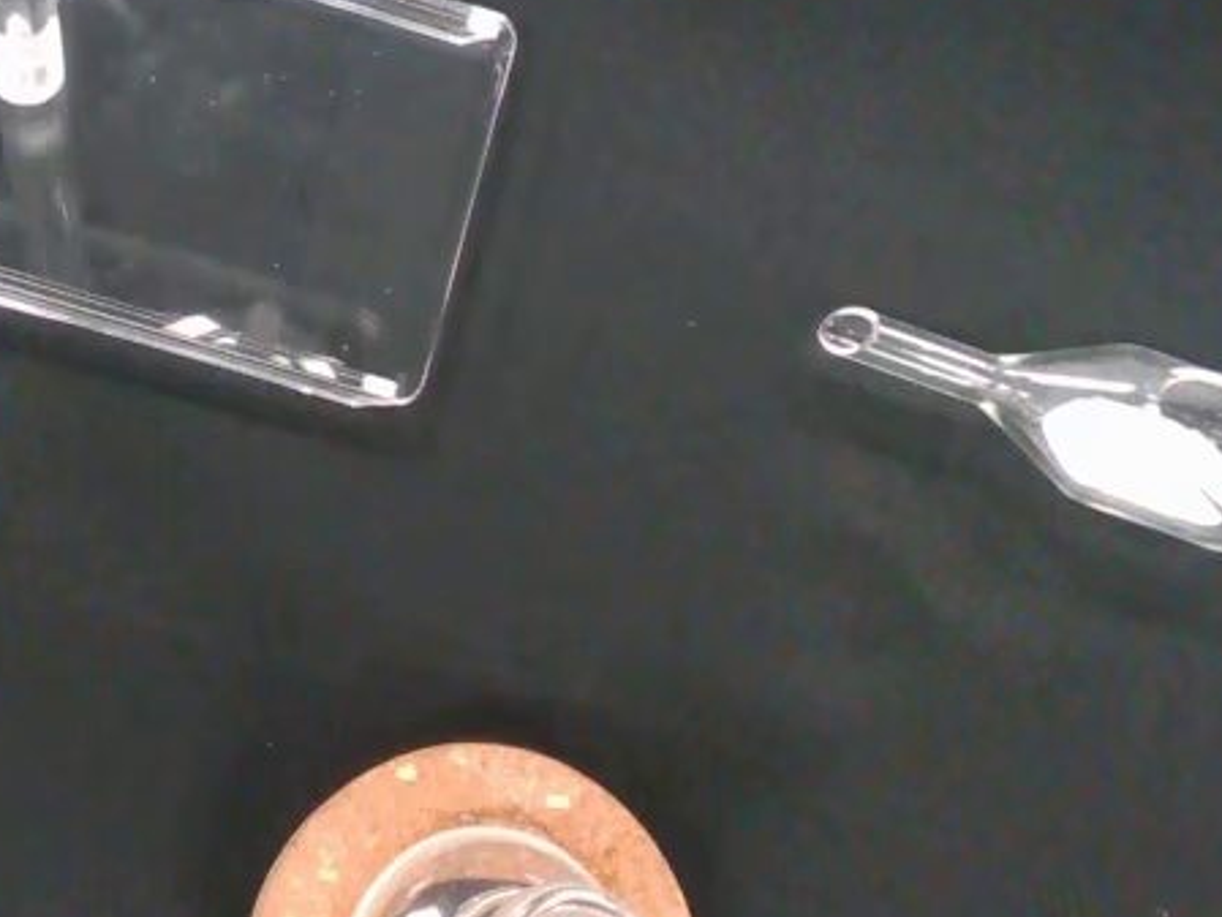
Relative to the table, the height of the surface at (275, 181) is 0 inches.
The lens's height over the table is 13 inches.
